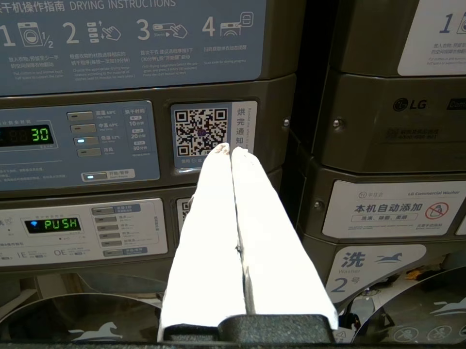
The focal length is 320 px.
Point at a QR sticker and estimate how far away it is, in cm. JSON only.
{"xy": [202, 124], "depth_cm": 37.7}
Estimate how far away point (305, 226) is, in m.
0.52
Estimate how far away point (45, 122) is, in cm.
35.0
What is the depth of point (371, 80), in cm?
36.6
